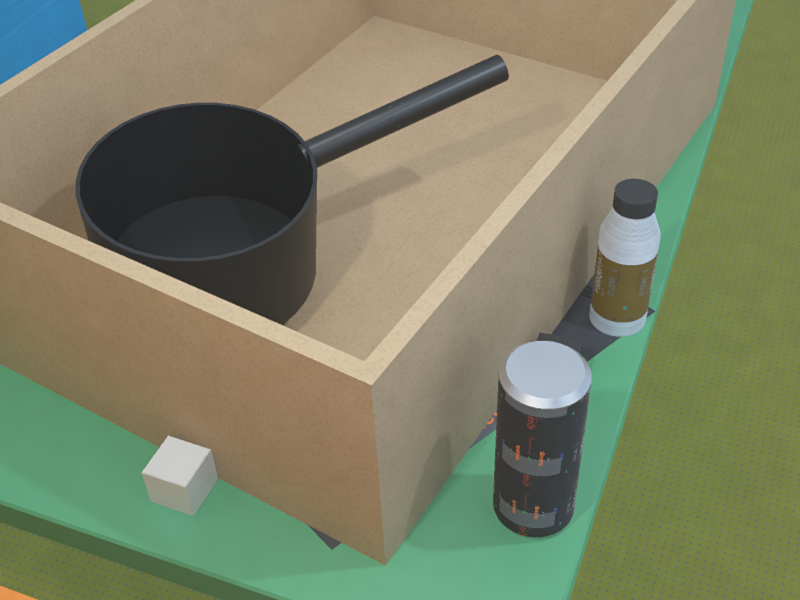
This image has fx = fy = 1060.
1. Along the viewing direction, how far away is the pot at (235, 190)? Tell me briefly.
34.2 inches from the camera.
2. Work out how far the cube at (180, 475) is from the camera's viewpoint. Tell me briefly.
Depth: 27.1 inches.
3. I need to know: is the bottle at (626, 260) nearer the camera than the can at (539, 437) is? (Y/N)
N
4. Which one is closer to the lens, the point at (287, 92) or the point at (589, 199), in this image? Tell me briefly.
Closer: the point at (589, 199)
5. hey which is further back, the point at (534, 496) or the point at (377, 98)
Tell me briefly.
Farther: the point at (377, 98)
